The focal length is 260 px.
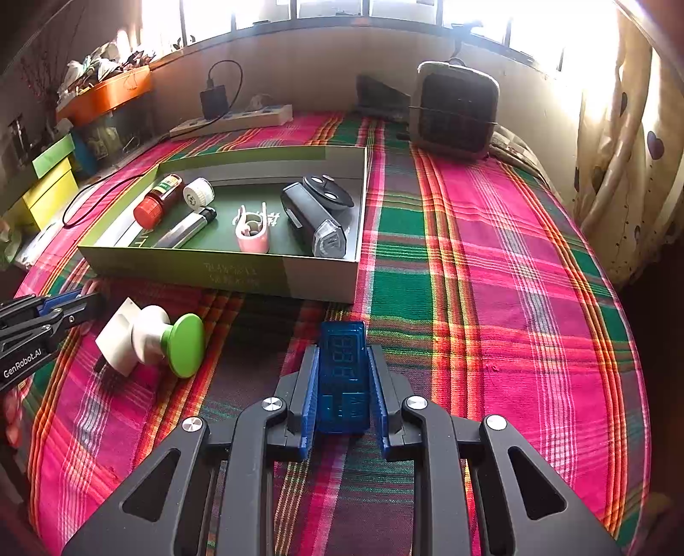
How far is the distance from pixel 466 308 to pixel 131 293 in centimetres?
23.7

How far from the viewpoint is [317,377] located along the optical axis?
0.362 feet

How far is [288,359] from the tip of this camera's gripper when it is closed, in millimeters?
28

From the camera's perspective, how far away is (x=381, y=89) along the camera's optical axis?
0.375 metres

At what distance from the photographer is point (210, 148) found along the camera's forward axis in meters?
0.329

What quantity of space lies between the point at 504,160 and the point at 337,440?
1.445 ft

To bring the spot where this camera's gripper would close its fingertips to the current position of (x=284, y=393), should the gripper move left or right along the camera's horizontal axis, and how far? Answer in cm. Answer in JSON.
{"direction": "left", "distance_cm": 2.1}

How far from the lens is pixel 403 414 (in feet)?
0.248

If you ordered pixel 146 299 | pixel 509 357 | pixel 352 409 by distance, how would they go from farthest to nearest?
pixel 146 299 > pixel 509 357 > pixel 352 409

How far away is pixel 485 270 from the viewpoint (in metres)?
0.169

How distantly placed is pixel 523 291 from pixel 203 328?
211mm

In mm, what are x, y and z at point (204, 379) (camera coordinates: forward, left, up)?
(121, 72, -49)

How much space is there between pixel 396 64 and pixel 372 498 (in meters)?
0.576

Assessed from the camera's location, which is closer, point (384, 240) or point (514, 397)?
point (514, 397)

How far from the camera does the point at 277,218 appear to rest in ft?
0.659

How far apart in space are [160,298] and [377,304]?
14.6 cm

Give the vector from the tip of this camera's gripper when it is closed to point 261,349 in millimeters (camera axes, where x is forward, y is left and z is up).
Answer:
(4, 43, 3)

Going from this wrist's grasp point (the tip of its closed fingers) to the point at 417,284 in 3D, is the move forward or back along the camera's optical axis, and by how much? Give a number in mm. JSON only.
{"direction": "forward", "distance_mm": 31}

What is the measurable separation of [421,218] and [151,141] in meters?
0.658

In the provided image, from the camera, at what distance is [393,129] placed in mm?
372

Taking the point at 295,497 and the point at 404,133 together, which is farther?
the point at 404,133

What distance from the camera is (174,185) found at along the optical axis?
20.2 centimetres

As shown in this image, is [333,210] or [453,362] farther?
[333,210]

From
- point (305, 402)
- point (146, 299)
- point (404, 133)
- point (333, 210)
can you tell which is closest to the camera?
point (305, 402)

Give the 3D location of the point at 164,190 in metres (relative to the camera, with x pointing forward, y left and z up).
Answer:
(0.194, 0.164, 0.091)

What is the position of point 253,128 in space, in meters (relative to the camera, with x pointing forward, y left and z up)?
(0.389, 0.154, 0.284)

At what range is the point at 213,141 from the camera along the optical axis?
14.27 inches
